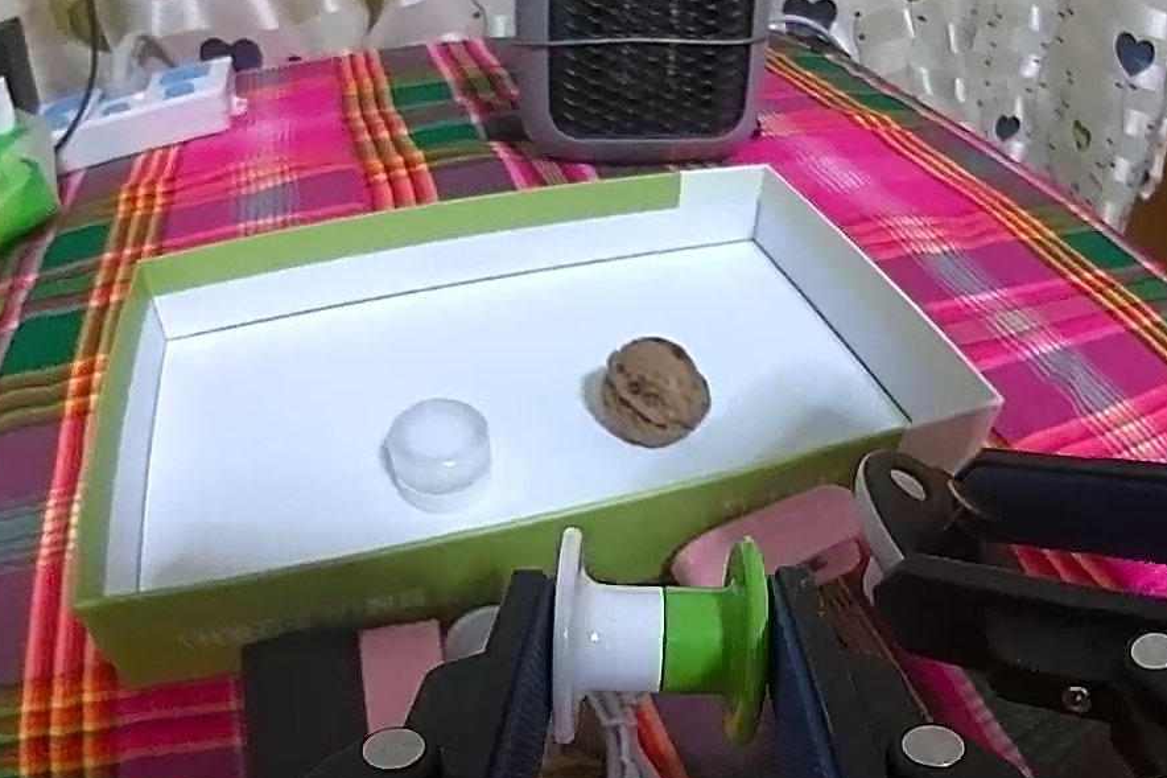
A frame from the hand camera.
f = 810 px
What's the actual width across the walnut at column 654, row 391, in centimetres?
3.2
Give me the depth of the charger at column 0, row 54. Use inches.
12.8
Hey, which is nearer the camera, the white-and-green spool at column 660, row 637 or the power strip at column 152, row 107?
white-and-green spool
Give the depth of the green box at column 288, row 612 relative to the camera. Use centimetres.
15.8
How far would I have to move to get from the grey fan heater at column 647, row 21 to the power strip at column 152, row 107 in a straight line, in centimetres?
28.5
